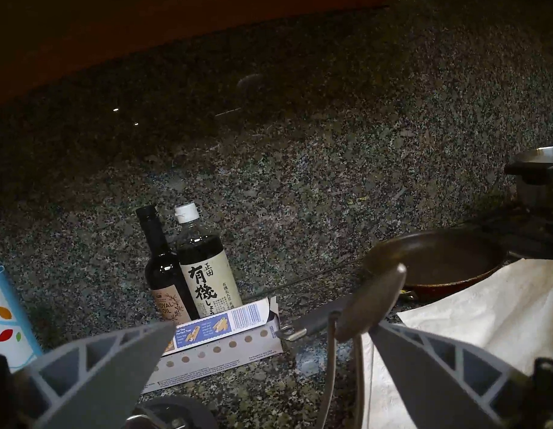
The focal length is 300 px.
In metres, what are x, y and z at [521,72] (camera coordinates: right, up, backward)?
(0.584, 0.349, -0.616)

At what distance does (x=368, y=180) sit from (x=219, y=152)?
0.915 ft

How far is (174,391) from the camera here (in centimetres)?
33.1

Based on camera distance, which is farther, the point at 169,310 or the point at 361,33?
the point at 361,33

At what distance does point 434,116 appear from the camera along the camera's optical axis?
574 millimetres

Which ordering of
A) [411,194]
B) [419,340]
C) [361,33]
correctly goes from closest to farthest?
[419,340]
[361,33]
[411,194]

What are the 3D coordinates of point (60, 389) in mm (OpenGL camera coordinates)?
(-56, -44, -63)

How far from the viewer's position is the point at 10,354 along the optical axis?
0.961ft

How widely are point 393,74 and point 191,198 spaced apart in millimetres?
431

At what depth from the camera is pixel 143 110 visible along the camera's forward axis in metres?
0.46

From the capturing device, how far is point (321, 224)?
1.801ft

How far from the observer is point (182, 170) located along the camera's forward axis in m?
0.48

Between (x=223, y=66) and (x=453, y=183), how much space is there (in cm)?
50.4

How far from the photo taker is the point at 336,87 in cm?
52.3

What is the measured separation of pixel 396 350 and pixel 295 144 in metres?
0.46

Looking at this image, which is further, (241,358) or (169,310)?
(169,310)

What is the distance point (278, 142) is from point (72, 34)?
335 millimetres

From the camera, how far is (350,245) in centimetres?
56.8

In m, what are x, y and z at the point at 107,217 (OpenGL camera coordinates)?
(-0.278, -0.002, -0.464)

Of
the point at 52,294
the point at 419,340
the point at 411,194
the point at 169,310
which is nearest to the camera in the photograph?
the point at 419,340

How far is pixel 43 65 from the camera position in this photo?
35.9cm

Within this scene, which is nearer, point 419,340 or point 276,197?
point 419,340

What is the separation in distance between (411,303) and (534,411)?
383mm
